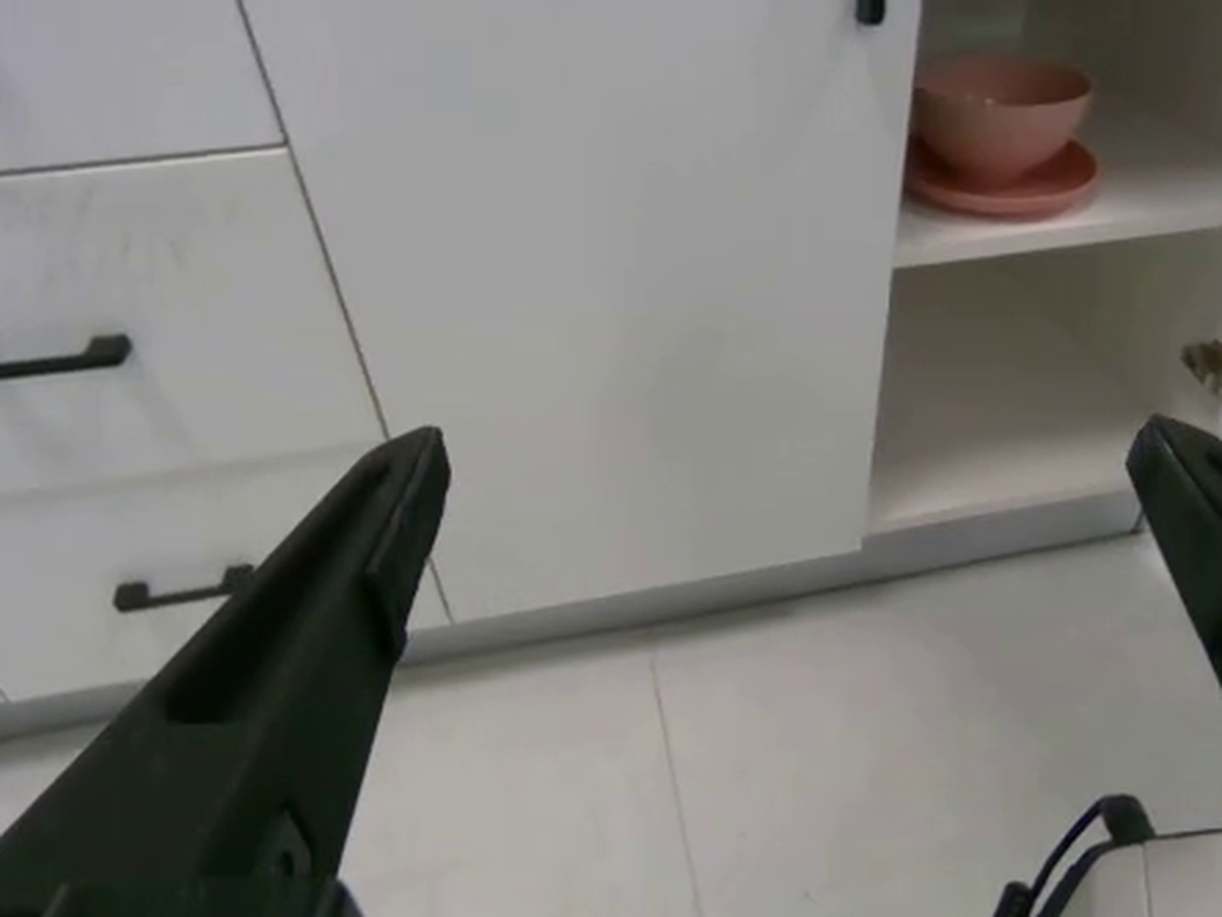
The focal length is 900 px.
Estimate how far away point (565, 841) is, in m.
0.746
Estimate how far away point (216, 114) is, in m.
0.497
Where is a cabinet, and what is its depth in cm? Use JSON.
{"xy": [601, 279], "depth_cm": 61.4}
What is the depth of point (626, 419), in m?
0.691
